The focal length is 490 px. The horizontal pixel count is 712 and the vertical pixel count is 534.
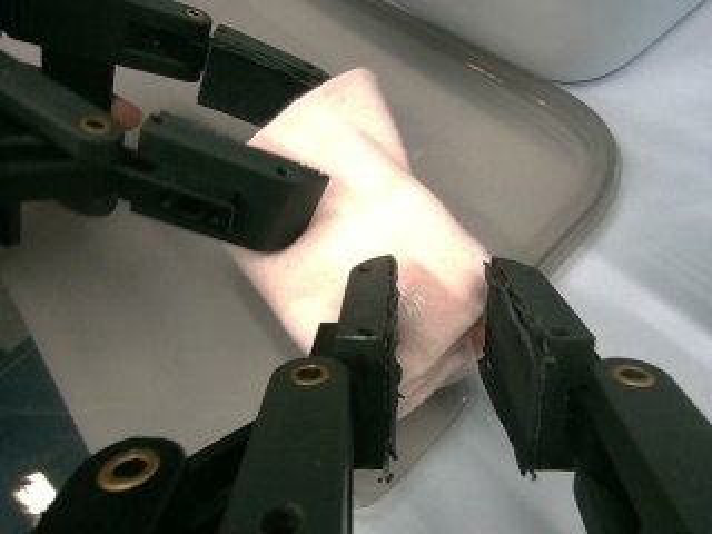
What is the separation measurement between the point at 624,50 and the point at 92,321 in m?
0.201

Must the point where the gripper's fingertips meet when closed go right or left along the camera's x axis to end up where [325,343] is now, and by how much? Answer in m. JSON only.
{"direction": "left", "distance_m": 0.024}

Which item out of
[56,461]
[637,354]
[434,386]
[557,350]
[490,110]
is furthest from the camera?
[490,110]

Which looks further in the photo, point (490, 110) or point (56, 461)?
point (490, 110)

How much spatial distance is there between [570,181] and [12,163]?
0.142 meters

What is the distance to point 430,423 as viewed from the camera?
12.5 centimetres

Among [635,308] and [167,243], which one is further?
[167,243]

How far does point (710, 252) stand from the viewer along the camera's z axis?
129mm

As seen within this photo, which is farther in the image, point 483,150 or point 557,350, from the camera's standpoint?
point 483,150

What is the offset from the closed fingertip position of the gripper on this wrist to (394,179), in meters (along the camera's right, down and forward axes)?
(-0.010, -0.026, -0.004)

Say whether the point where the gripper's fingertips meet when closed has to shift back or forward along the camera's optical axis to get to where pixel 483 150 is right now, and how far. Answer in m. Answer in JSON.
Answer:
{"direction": "forward", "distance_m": 0.052}

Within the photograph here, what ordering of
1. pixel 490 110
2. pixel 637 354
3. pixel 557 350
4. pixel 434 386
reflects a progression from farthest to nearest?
1. pixel 490 110
2. pixel 637 354
3. pixel 434 386
4. pixel 557 350

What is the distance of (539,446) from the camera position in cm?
7.0

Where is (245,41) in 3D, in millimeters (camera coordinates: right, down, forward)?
(-33, -69, 152)

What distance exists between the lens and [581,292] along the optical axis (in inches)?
5.22

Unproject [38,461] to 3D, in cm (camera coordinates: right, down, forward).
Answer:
(-8.9, 5.5, 14.4)

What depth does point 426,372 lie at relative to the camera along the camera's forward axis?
0.091 meters

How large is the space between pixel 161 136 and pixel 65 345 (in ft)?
0.350

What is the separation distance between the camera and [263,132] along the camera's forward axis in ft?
0.392

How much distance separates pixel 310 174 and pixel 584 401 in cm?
6.4

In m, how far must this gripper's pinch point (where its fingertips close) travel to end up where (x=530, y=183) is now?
0.065

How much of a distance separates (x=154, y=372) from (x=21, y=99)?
0.272ft

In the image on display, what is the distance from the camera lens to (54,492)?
0.139 meters

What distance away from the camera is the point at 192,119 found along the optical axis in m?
0.203

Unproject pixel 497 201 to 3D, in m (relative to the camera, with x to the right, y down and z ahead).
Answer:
(0.045, -0.021, 0.152)

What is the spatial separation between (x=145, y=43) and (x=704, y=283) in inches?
6.95

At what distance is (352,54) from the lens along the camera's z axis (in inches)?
7.96
